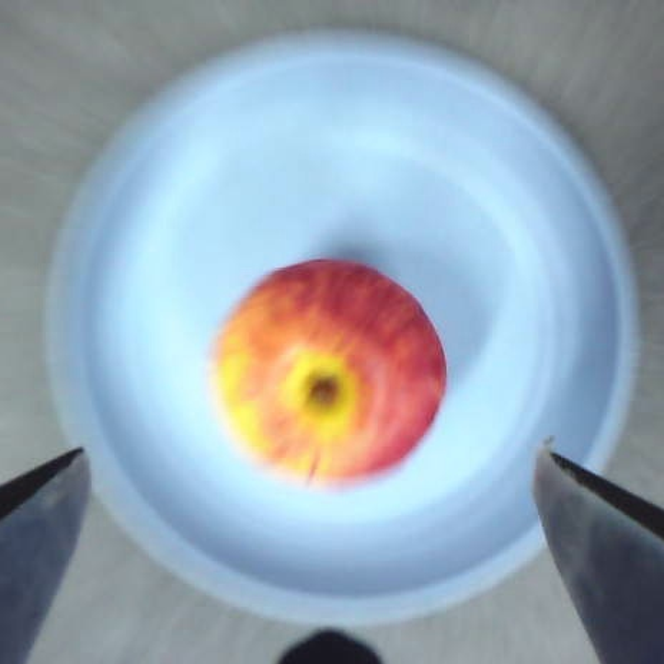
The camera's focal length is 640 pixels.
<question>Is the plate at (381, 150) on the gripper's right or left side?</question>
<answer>right</answer>
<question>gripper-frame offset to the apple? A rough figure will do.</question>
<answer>0 cm right, 0 cm up, 5 cm forward</answer>
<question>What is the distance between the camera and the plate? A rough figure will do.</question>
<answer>25 cm</answer>
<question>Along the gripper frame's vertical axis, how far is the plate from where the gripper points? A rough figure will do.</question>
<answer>5 cm up</answer>
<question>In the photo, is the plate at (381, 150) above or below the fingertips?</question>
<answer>above</answer>
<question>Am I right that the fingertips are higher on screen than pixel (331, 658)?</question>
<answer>yes</answer>
